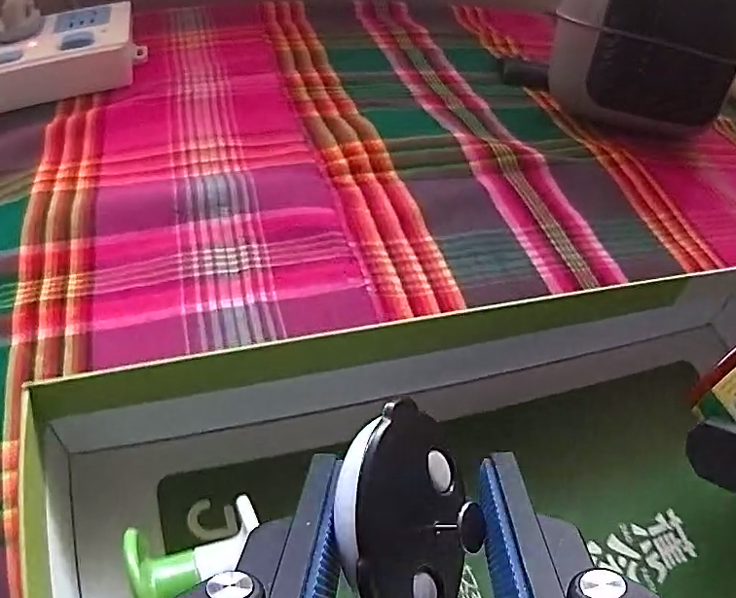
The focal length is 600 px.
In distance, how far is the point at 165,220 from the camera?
223mm

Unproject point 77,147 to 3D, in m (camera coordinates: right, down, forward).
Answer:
(-0.137, -0.071, 0.252)

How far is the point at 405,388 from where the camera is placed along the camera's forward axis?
0.172m

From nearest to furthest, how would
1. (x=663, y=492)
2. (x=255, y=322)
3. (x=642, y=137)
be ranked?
(x=663, y=492), (x=255, y=322), (x=642, y=137)

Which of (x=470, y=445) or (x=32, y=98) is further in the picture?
(x=32, y=98)

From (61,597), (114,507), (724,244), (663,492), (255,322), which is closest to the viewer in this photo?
(61,597)

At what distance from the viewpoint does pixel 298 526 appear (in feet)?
0.300

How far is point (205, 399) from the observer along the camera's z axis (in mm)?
151

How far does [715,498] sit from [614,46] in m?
0.232

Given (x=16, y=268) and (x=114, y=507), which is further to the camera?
(x=16, y=268)

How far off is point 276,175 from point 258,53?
0.125 meters

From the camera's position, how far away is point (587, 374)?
0.623 feet

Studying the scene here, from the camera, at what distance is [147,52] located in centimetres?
32.4

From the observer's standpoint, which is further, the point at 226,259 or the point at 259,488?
the point at 226,259

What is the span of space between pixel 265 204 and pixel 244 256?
0.030 m

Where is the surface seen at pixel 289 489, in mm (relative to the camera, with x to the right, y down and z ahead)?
(-22, 51, 155)

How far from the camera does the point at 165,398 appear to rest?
0.146m

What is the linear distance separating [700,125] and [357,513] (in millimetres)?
328

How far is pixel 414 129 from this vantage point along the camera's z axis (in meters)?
0.286

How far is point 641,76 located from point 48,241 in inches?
11.89

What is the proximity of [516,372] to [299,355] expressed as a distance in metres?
0.073

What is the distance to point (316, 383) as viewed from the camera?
0.160 meters

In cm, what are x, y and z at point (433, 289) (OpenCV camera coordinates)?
(2.4, -0.4, 21.6)
